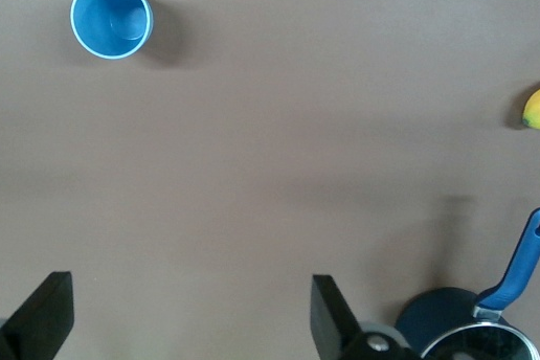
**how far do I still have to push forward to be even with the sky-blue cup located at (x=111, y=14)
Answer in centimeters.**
Approximately 35.7 centimeters.

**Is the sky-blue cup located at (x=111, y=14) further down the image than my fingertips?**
No.

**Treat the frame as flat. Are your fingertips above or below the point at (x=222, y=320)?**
The fingertips appear above the point at (x=222, y=320) in the frame.

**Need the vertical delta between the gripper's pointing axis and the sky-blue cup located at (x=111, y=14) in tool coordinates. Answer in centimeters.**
Target offset 17.1 centimeters up.

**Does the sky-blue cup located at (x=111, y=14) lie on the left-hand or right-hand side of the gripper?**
Going by the photo, left.

